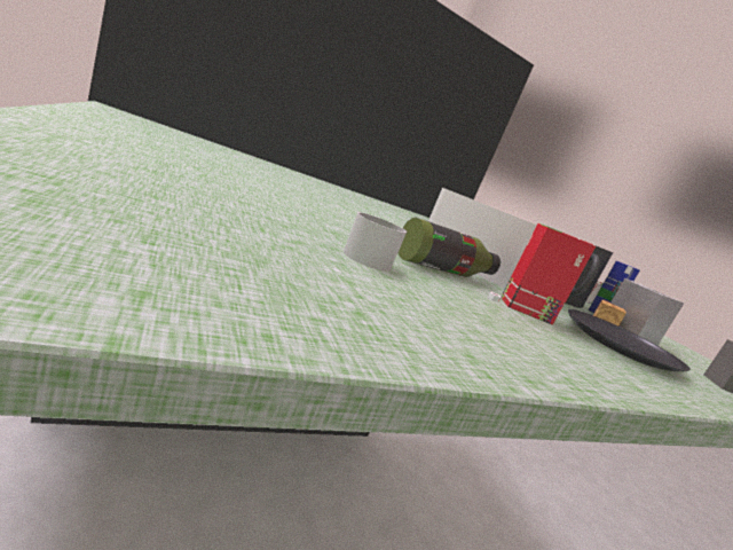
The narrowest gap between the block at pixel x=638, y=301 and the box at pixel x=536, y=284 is 7.5 inches.
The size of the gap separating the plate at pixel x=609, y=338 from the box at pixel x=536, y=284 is 1.2 inches.
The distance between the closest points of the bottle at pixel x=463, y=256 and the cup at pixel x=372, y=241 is 1.8 inches.
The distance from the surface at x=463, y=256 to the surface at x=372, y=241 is 6.1 inches.
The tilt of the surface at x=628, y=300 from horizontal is 90°.
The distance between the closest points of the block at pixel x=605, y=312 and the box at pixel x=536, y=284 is 5.8 inches.
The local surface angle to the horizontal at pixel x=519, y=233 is 90°.
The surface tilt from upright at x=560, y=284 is 0°.
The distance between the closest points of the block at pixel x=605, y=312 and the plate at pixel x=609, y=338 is 1.3 inches.
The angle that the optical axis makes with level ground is 15°.
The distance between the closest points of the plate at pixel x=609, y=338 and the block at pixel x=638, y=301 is 1.9 inches.
